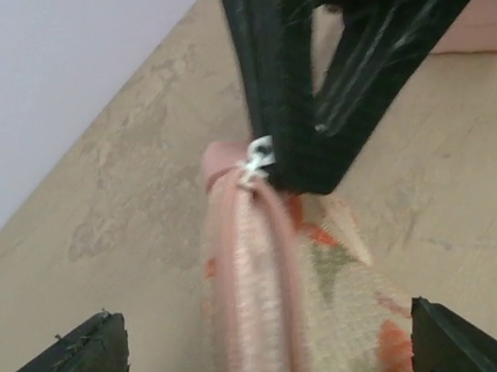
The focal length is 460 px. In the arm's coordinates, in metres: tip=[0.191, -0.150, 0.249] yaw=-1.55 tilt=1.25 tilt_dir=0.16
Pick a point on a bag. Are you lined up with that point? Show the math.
Bag: pixel (309, 342)
Spot straight below the gripper: (266, 332)
Gap right in the image ≈ 0.009 m
Gap up in the image ≈ -0.003 m
Image right, in the arm's axes = (cos(yaw), sin(yaw)) = (cos(-1.55), sin(-1.55)) = (0.021, -1.000)
Image up, in the arm's axes = (-sin(yaw), cos(yaw)) = (1.000, 0.021)
Move = gap right × image right + gap up × image up = 0.009 × (0.021, -1.000) + (-0.003) × (1.000, 0.021) = (-0.003, -0.009) m
Target = tip + move = (0.191, -0.150) + (-0.003, -0.009) = (0.188, -0.159) m
Distance to move = √((-0.003)² + (-0.009)²) = 0.009 m
Lined up (within 0.02 m)? 0.009 < 0.02, so yes
